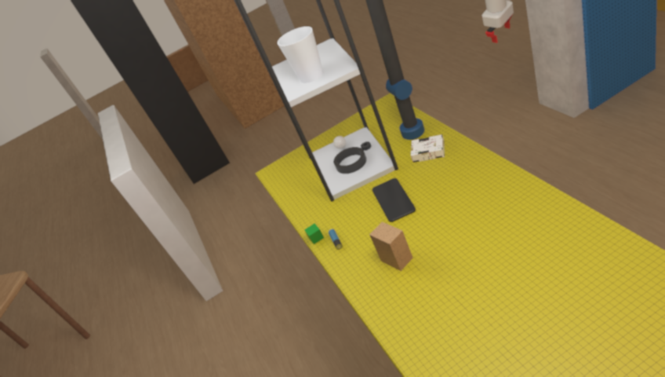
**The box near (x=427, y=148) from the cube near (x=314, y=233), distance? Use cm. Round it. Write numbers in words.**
Forty centimetres

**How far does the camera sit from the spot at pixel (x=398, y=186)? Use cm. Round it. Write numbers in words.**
One hundred forty centimetres

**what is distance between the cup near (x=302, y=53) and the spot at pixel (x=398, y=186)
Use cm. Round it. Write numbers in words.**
Forty-three centimetres

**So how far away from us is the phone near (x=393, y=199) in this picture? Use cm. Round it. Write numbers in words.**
One hundred thirty-seven centimetres

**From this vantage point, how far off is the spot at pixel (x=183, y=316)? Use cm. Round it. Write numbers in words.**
Two hundred thirty-four centimetres

